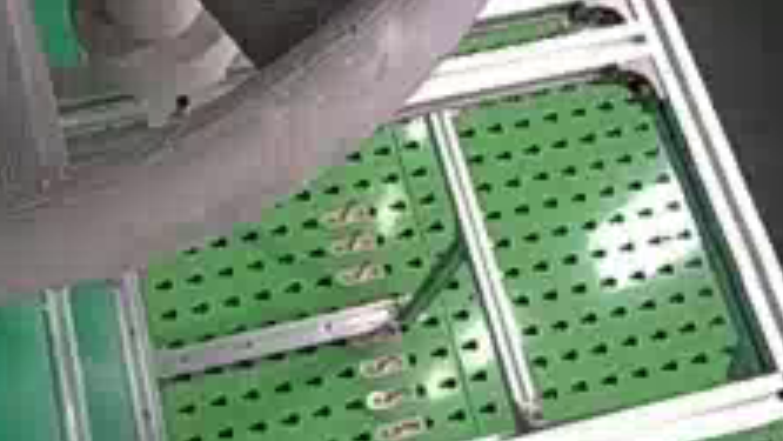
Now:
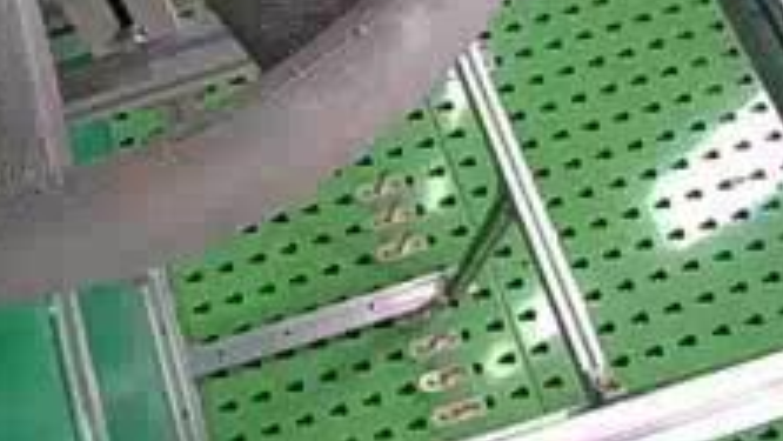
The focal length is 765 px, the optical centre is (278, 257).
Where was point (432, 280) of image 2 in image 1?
[385, 306]
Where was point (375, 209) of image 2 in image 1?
[338, 236]
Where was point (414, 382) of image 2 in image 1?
[361, 399]
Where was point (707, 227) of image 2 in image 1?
[635, 278]
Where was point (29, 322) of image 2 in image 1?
[28, 321]
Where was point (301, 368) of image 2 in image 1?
[259, 378]
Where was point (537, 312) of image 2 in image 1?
[479, 342]
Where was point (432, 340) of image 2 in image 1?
[381, 361]
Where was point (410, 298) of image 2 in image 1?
[365, 320]
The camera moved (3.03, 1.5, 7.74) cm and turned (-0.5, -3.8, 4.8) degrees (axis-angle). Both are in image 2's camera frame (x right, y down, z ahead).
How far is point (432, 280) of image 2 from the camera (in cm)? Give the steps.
In image 1: (385, 306)
Lens distortion: small
With the camera's turn undone = (385, 306) rotated by (0.5, 3.8, -4.8) degrees = (441, 288)
Shift in x = 441 - 432 = 9 px, too small to triangulate
Depth by eye ≈ 108.8 cm
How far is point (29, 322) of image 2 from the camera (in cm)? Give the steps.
In image 1: (28, 321)
Lens distortion: small
With the camera's turn undone = (28, 321) rotated by (0.5, 3.8, -4.8) degrees = (89, 331)
Shift in x = 89 - 29 = 60 px
Pixels from centre = 89 - 278 = -189 px
Depth = (focal length * move right - pixels from centre * move ahead) / shift = (765 * 3.03 - (-189) * 7.74) / 60 = (2317.95 - (-1462.86)) / 60 = 3780.81 / 60 = 63.0 cm
